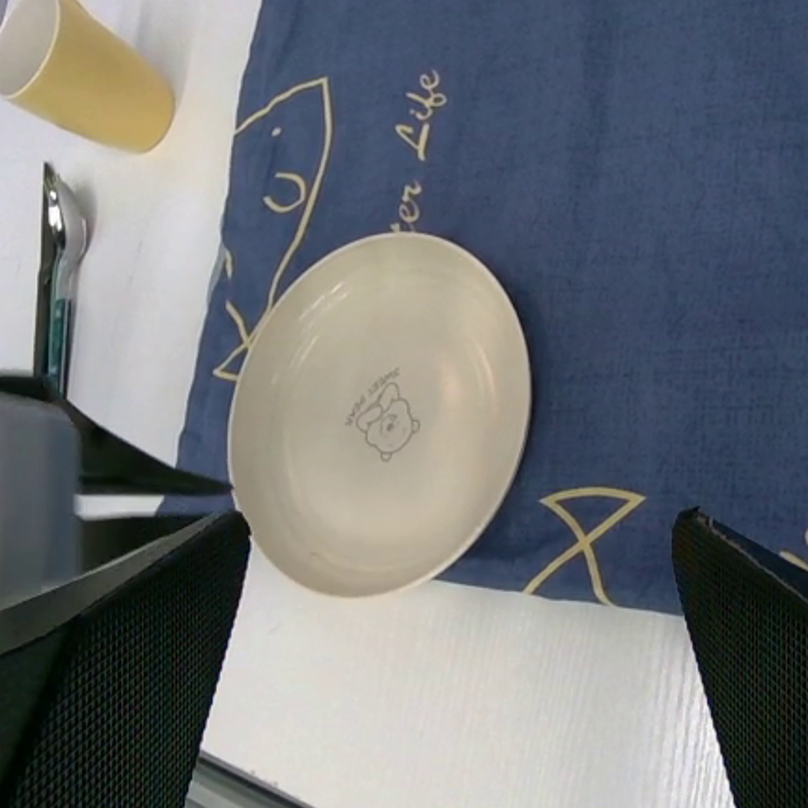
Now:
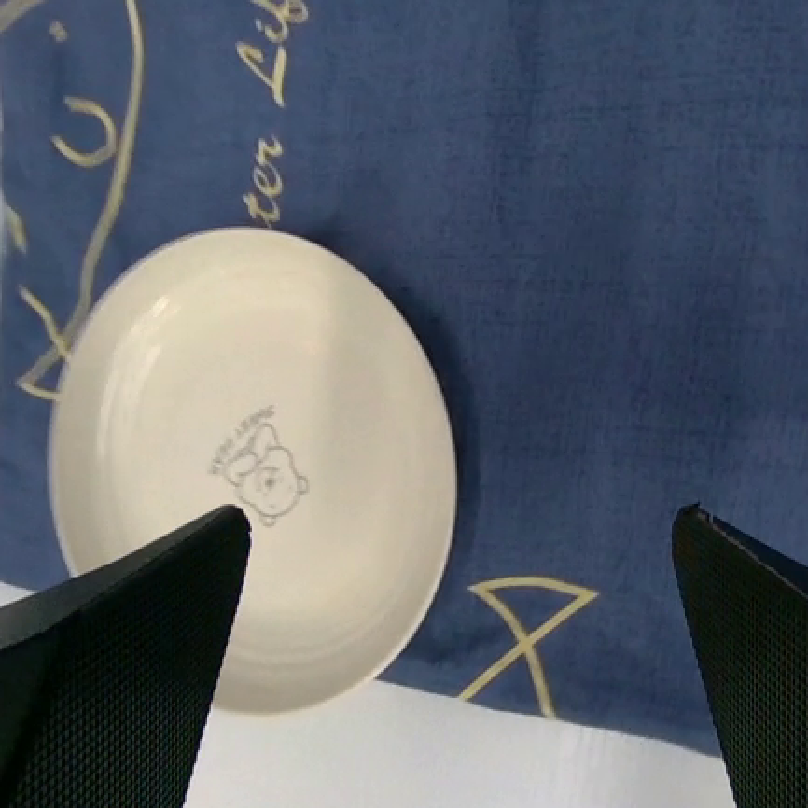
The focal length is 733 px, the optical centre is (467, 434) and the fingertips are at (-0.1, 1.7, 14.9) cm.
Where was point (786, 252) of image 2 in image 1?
[788, 219]
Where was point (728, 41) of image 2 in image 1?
[740, 82]
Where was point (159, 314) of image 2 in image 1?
[319, 307]
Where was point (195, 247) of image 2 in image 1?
[351, 252]
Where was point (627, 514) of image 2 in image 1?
[667, 423]
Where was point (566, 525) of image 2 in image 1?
[618, 438]
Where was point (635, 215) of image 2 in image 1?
[674, 206]
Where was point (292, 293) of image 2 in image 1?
[418, 283]
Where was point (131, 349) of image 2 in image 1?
[296, 335]
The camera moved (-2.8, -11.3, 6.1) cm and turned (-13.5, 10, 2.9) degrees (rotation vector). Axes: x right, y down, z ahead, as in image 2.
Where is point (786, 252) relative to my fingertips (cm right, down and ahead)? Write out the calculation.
In image 1: (788, 219)
Lens distortion: small
With the camera's turn undone = (788, 219) rotated by (13.5, -10, -2.9) degrees = (653, 19)
Shift in y = 19 - 252 = -233 px
Pixels from centre = 19 - 434 = -415 px
Depth = (focal length * move down - pixels from centre * move ahead) / shift = (733 * (-11.3) - (-415) * 6.1) / (-233) = (-8282.9 - (-2531.5)) / (-233) = -5751.4 / (-233) = 24.7 cm
Right of the camera ~ 10.9 cm
Down from the camera ~ -6.2 cm
From the fingertips = (right, down, depth) - fingertips = (10.9, -6.2, 24.7) - (-0.1, 1.7, 14.9) = (11.0, -7.9, 9.8) cm
Between the fingers? no
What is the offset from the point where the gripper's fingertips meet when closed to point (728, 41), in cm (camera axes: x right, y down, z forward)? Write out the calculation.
In image 1: (740, 82)
Lens distortion: small
With the camera's turn undone = (740, 82) rotated by (13.5, -10, -2.9) degrees = (608, -149)
Shift in y = -149 - 41 = -190 px
Pixels from centre = -149 - 434 = -583 px
Depth = (focal length * move down - pixels from centre * move ahead) / shift = (733 * (-11.3) - (-583) * 6.1) / (-190) = (-8282.9 - (-3556.3)) / (-190) = -4726.6 / (-190) = 24.9 cm
Right of the camera ~ 9.0 cm
Down from the camera ~ -13.6 cm
From the fingertips = (right, down, depth) - fingertips = (9.0, -13.6, 24.9) - (-0.1, 1.7, 14.9) = (9.1, -15.3, 10.0) cm
Between the fingers? no
